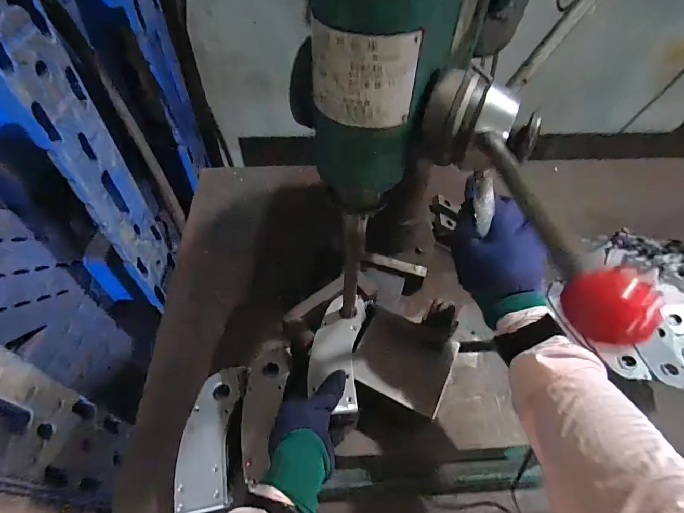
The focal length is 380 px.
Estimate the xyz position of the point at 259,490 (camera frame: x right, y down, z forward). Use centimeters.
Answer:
(-8.3, 23.7, 38.2)

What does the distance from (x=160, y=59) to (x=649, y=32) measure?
1475mm

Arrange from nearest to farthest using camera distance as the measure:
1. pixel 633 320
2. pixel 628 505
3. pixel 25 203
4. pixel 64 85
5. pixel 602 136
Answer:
pixel 633 320 < pixel 628 505 < pixel 64 85 < pixel 25 203 < pixel 602 136

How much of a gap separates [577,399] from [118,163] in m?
0.844

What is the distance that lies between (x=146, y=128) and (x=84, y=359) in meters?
0.599

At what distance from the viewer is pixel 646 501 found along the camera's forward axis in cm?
26.0

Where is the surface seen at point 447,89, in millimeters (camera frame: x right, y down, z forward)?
(78, -124, 279)

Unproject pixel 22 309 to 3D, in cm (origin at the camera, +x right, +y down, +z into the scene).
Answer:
(-58.0, 9.6, 68.4)

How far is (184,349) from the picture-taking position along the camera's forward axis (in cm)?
66.2

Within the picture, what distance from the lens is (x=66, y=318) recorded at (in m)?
0.815

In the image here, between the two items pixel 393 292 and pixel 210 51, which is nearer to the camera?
pixel 393 292

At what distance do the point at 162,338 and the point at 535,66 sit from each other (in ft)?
2.199

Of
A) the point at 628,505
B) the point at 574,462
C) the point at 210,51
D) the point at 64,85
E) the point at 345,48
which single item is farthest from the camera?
the point at 210,51

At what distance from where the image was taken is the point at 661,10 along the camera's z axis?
45.21 inches

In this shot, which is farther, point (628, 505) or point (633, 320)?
point (628, 505)

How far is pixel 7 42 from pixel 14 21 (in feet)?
0.134

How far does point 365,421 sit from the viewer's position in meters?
0.573

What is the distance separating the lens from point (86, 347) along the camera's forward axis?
87.6 centimetres

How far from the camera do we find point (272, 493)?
37.3 cm

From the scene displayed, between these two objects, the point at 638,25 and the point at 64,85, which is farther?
the point at 638,25

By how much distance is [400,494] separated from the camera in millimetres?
549

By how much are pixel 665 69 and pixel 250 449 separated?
66.52 inches

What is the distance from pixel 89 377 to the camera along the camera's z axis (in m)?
0.879
